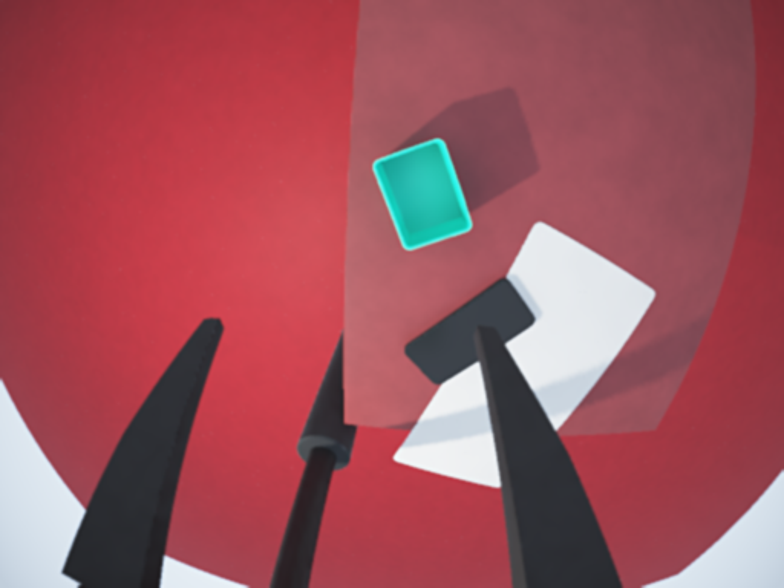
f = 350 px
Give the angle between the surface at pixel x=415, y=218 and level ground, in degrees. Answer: 0
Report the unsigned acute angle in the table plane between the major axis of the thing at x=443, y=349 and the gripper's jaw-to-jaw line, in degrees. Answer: 43
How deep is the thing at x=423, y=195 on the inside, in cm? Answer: 5.6
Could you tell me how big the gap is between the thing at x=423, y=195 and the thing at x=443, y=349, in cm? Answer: 8.4
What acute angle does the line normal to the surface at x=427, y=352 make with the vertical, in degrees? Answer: 0
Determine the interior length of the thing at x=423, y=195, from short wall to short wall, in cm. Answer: 8.6
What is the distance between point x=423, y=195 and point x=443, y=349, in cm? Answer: 19.0
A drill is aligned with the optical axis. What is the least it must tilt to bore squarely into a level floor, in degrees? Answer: 24
